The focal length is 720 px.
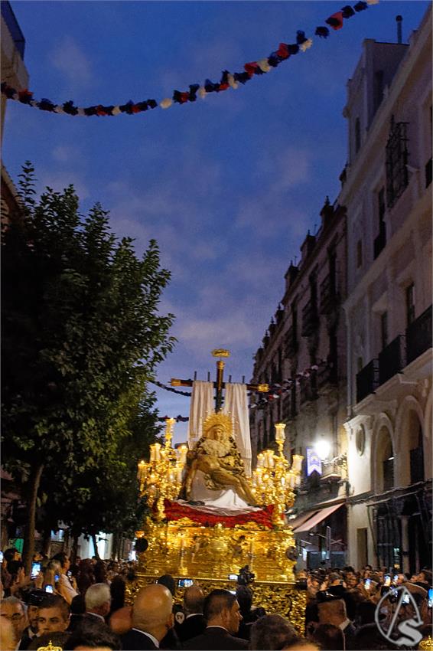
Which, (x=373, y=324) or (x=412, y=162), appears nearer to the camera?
(x=412, y=162)

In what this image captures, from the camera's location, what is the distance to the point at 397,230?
1923cm

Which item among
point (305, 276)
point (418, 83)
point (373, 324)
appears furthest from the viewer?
point (305, 276)

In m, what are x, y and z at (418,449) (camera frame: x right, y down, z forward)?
(5.01, 3.07, 17.91)

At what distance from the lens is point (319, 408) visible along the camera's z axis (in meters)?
30.8

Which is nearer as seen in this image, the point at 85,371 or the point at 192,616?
the point at 192,616

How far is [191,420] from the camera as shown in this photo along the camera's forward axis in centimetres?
1531

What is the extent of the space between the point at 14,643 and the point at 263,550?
8.87 metres

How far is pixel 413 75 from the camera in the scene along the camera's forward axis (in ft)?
61.3

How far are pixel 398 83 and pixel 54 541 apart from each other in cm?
2382

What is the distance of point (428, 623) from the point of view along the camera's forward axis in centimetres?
658

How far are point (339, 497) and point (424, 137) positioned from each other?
13.2 metres

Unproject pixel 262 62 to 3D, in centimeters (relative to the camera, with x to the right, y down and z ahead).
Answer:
(59, -333, 914)

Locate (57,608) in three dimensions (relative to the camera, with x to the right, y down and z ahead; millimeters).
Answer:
(-1194, 2127, 5422)

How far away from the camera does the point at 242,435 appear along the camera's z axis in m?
15.1

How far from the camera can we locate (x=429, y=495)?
52.7 feet

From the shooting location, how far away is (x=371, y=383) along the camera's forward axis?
2034 cm

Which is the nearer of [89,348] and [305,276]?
[89,348]

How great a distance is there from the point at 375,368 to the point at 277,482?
312 inches

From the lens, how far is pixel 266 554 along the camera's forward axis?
41.4 feet

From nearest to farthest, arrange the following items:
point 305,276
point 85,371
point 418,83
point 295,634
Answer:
point 295,634, point 85,371, point 418,83, point 305,276

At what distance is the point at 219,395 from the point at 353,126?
14.1 meters

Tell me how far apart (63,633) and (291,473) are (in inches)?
367
